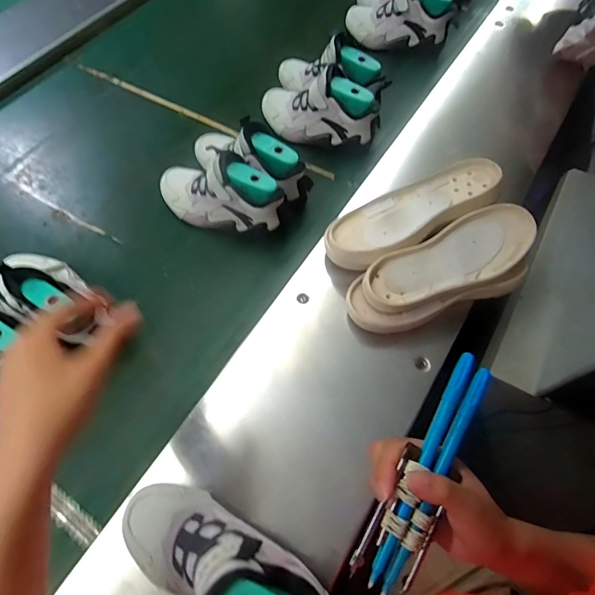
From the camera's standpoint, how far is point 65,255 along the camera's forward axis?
2.054 feet

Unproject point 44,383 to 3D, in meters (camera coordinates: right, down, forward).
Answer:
(-0.171, 0.058, 0.264)

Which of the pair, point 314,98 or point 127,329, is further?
point 314,98

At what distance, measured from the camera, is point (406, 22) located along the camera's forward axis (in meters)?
0.77

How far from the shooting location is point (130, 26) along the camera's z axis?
0.91m

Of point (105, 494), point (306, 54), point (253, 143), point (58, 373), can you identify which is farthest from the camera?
point (306, 54)

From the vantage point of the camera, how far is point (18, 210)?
2.230 feet

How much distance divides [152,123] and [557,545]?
2.834 ft

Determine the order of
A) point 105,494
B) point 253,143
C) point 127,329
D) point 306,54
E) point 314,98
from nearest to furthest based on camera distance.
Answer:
point 127,329 → point 105,494 → point 253,143 → point 314,98 → point 306,54

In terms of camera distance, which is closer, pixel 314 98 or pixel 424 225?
pixel 424 225

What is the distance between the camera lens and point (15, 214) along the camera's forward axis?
67.7cm

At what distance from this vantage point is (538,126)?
2.484 ft

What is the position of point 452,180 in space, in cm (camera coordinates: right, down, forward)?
(22.2, -16.8, 55.9)

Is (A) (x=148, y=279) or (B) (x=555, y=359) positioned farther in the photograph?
(A) (x=148, y=279)

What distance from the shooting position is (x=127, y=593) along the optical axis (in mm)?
406

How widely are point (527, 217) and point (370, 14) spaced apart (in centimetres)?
58.8

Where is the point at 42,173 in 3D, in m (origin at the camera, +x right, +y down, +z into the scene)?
(-0.470, -0.228, 0.720)

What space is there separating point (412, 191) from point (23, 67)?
878 mm

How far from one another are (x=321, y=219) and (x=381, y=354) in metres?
0.25

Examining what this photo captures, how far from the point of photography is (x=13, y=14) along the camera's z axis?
2.930 ft

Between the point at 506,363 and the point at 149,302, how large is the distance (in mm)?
525

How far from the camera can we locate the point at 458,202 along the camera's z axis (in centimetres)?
53.1

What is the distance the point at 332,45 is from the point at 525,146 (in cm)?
44.7
